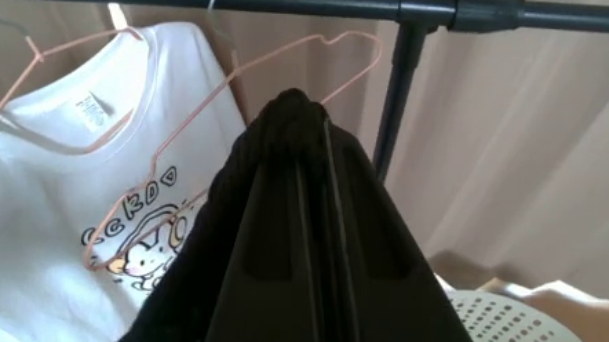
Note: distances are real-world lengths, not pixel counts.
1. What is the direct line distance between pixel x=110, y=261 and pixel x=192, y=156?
About 192 millimeters.
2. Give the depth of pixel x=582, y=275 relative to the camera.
About 1266 millimeters.
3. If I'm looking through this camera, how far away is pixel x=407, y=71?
About 359 millimeters.
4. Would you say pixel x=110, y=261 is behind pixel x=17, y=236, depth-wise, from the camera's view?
Yes.
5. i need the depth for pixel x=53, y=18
About 620 millimeters.
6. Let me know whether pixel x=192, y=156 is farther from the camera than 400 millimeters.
Yes.
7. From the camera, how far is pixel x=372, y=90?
About 701 millimeters.
